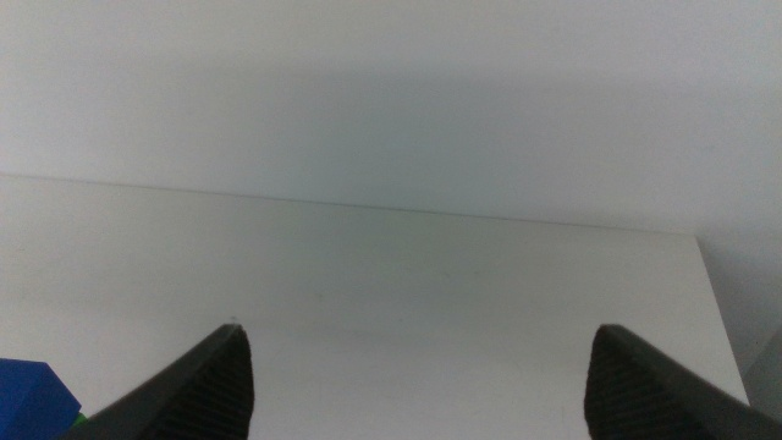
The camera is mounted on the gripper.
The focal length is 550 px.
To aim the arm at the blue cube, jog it 20.8 cm to the left and 13.8 cm down.
